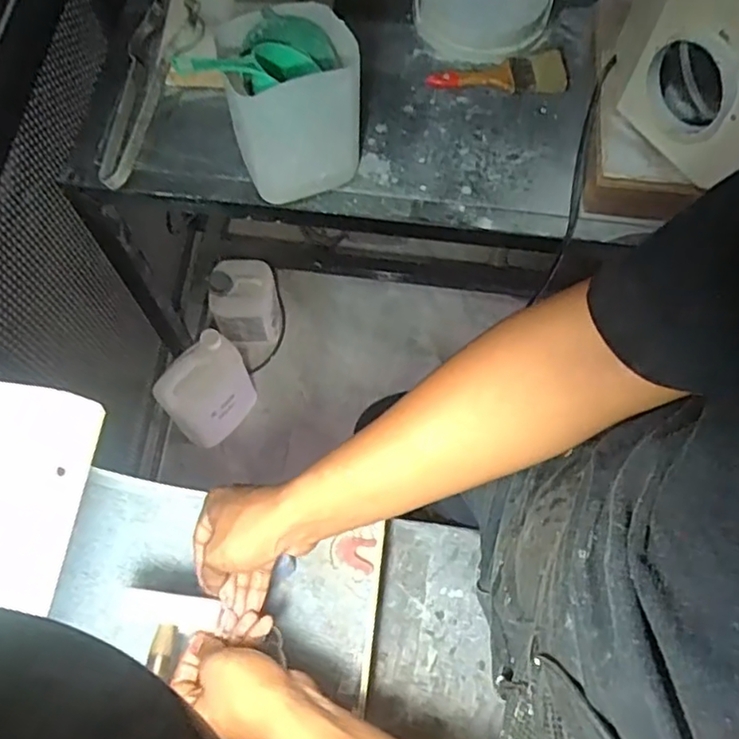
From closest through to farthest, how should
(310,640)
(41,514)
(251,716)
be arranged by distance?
(41,514)
(251,716)
(310,640)

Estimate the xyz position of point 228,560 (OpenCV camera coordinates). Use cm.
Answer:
(-10.9, 14.7, 47.8)

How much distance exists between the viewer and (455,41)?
0.935m

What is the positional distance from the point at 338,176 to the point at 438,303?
0.756m

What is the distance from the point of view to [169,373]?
123.4 centimetres

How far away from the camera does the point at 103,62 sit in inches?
34.85

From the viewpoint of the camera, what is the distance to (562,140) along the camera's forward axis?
2.971 ft

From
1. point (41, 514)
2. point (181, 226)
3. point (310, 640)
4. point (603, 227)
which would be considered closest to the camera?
point (41, 514)

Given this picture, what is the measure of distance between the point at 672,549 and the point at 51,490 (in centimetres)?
33.3

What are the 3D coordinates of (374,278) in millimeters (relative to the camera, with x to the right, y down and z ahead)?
(12, -207, 1438)

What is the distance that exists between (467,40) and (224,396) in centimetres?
78.3

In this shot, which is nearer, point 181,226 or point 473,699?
point 473,699

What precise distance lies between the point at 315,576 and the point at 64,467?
0.343 meters

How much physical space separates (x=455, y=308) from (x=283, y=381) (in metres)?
0.460

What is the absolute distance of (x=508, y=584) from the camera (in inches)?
18.78

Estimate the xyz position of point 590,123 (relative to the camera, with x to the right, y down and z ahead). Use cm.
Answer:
(30.2, -33.5, 86.7)

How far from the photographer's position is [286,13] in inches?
28.78

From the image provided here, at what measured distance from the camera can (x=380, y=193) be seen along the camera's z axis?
2.787ft

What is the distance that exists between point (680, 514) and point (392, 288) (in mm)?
1249

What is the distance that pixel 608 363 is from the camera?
0.371 metres

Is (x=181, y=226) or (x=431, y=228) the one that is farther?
(x=181, y=226)

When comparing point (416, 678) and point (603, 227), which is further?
point (603, 227)

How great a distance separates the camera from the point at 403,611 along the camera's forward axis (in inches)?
24.82
